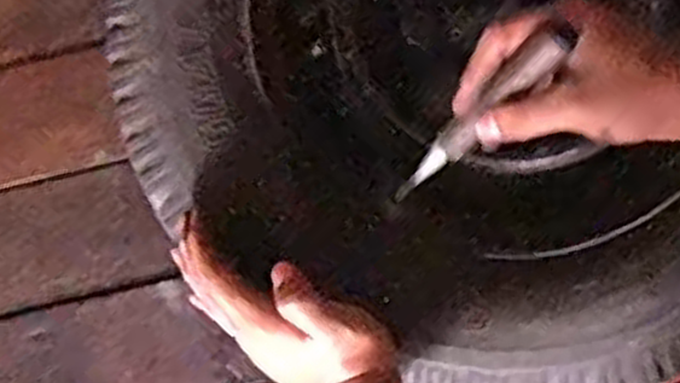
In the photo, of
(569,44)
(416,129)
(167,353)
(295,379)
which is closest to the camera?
(569,44)

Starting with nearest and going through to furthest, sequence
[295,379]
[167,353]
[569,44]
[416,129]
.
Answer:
1. [569,44]
2. [295,379]
3. [416,129]
4. [167,353]

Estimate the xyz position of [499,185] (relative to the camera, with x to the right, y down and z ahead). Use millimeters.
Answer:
(101, -4, 573)

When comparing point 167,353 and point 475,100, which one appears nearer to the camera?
point 475,100

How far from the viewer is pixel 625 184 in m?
0.56

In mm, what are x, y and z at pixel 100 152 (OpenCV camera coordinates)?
(-187, -31, 757)

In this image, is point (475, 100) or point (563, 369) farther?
point (563, 369)

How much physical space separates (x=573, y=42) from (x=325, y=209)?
0.645 feet

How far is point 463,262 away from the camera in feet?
1.86

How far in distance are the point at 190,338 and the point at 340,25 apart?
27.2cm

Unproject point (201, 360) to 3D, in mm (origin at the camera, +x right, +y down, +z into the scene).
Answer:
(-102, 127, 712)

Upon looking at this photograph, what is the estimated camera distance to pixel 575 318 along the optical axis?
0.55 m

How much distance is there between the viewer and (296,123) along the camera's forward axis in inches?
23.20

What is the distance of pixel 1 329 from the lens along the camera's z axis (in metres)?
0.74

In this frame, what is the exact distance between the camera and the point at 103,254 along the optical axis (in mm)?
741

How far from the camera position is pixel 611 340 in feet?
1.80

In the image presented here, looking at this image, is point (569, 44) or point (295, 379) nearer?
point (569, 44)

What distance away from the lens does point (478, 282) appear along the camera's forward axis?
563 millimetres

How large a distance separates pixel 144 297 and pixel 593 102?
0.41 meters

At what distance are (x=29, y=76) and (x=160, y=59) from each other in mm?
218

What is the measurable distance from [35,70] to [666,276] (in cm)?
51.9

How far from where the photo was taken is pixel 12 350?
2.423ft

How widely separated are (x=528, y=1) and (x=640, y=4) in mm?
74
